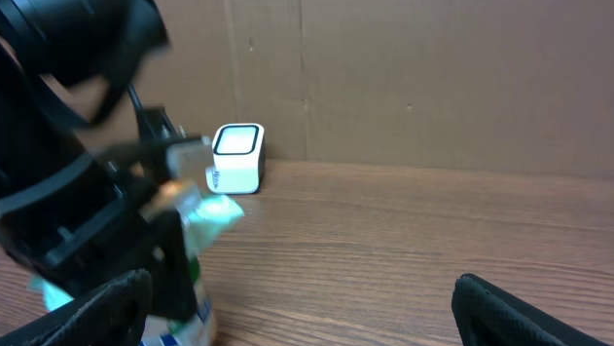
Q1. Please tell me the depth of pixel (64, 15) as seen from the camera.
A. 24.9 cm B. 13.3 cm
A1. B

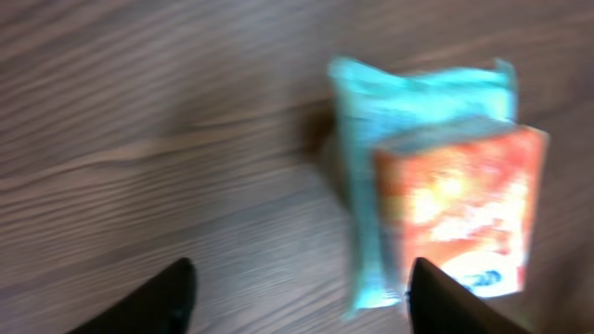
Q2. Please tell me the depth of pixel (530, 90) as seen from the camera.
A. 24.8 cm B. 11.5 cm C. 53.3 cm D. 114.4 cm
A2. A

